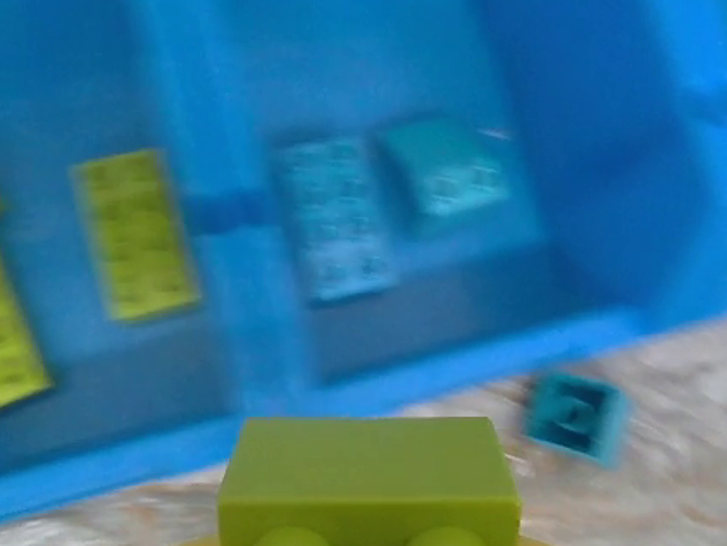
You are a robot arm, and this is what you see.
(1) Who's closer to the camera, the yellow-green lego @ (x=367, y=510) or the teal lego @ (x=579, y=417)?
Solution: the yellow-green lego
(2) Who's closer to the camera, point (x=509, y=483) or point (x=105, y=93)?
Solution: point (x=509, y=483)
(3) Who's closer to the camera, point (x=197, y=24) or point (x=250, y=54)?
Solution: point (x=197, y=24)
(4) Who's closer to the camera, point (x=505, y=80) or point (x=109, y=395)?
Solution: point (x=109, y=395)
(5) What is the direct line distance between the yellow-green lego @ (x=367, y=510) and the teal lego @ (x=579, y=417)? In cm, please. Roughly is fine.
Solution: 23 cm
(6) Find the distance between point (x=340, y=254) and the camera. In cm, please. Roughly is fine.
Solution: 27 cm
